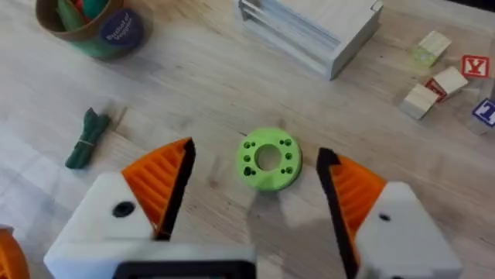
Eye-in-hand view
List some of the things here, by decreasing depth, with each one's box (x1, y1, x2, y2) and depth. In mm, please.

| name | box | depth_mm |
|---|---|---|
| dark green string bundle | [65, 108, 111, 169] | 453 |
| green toy vegetable | [57, 0, 85, 31] | 452 |
| vegetable toy bucket | [36, 0, 144, 60] | 448 |
| white wooden box | [234, 0, 383, 80] | 395 |
| wooden letter block | [413, 31, 452, 67] | 376 |
| green round disc | [237, 128, 302, 191] | 374 |
| wooden letter block | [400, 84, 439, 120] | 358 |
| wooden letter block | [462, 55, 490, 78] | 358 |
| wooden letter block | [433, 67, 469, 100] | 358 |

